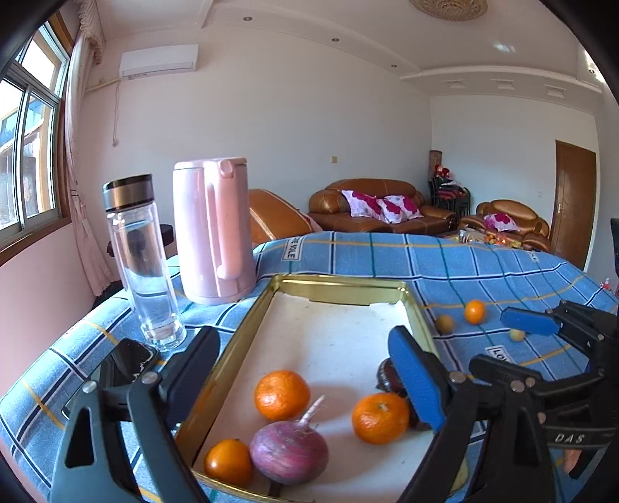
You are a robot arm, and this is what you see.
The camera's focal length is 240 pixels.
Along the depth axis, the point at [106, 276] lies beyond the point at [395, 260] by 1.22 m.
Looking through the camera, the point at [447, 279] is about 0.40 m away.
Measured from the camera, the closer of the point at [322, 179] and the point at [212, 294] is the point at [212, 294].
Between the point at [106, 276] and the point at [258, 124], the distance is 2.18 m.
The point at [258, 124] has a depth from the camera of 2.19 m.
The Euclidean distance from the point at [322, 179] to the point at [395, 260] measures 2.61 m.
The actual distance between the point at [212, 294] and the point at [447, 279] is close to 0.43 m.
